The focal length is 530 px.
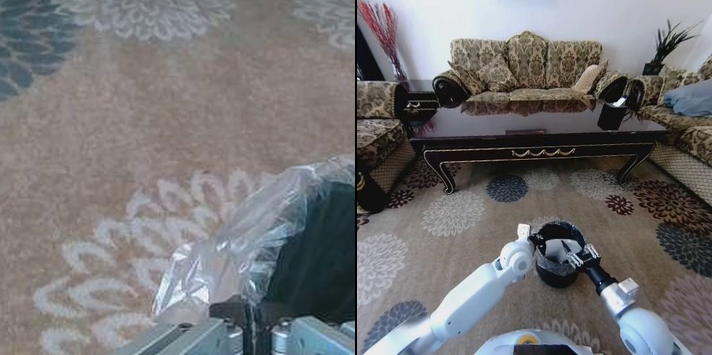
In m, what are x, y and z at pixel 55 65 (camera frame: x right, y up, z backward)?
(-0.167, 0.154, -0.751)

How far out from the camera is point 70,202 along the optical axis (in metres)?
0.588

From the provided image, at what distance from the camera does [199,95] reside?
74.6 centimetres

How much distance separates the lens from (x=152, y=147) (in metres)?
0.664

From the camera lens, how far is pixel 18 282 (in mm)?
514

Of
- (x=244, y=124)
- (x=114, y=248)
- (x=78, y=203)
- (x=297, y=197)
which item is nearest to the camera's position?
(x=297, y=197)

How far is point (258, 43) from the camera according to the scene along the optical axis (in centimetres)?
86.0

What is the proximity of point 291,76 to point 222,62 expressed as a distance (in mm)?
109

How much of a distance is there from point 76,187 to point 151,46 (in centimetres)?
30.7

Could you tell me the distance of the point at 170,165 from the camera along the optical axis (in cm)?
64.5

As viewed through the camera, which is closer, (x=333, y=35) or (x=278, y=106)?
(x=278, y=106)

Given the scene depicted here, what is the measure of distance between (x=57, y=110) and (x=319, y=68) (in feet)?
1.357

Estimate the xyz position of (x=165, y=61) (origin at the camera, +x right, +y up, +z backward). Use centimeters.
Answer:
(-1.5, 17.4, -79.4)

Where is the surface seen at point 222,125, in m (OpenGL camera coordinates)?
(0.061, 0.069, -0.706)

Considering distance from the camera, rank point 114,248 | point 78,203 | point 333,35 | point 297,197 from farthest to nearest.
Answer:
1. point 333,35
2. point 78,203
3. point 114,248
4. point 297,197

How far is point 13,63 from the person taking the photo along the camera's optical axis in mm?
744

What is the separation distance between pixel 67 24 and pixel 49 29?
30 millimetres

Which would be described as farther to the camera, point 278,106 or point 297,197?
point 278,106

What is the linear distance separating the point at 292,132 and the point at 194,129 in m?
0.137

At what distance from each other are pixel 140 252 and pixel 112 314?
76mm

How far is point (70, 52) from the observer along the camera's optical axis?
30.59 inches

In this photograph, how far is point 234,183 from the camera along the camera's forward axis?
63.6 cm

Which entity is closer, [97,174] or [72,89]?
[97,174]
